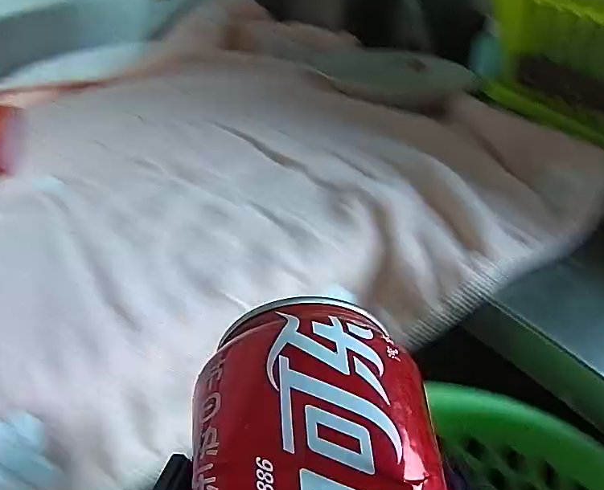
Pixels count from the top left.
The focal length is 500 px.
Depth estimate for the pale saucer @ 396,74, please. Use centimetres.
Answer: 56.2 centimetres
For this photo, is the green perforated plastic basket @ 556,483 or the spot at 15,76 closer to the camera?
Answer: the green perforated plastic basket @ 556,483
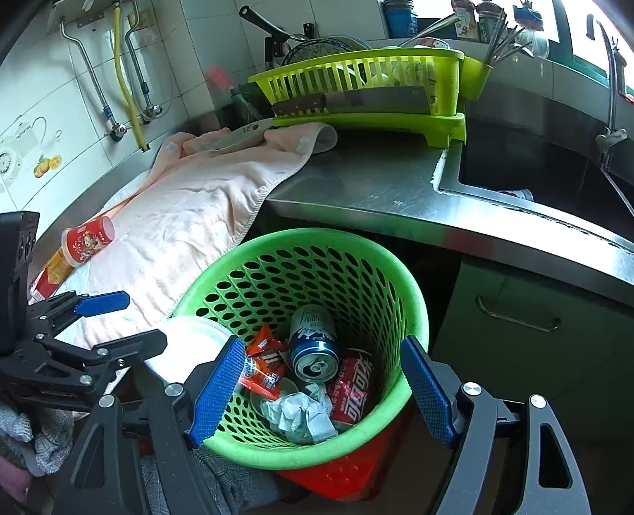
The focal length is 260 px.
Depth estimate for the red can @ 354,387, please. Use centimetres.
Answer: 29.9 centimetres
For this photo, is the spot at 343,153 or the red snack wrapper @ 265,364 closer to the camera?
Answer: the red snack wrapper @ 265,364
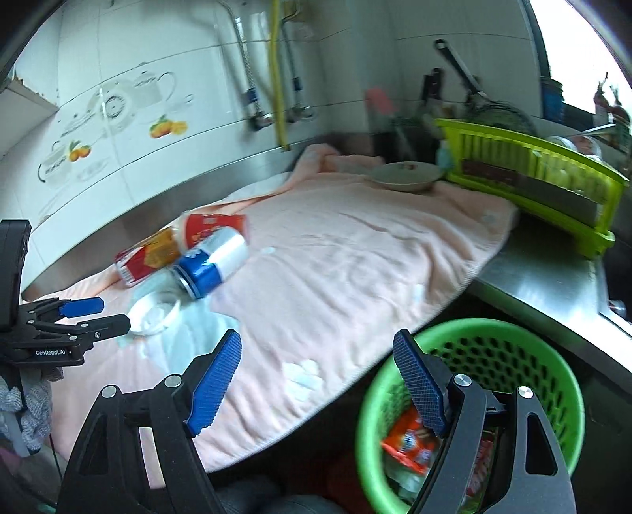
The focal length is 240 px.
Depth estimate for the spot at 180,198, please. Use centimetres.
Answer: 51.9 centimetres
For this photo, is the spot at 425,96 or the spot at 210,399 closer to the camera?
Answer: the spot at 210,399
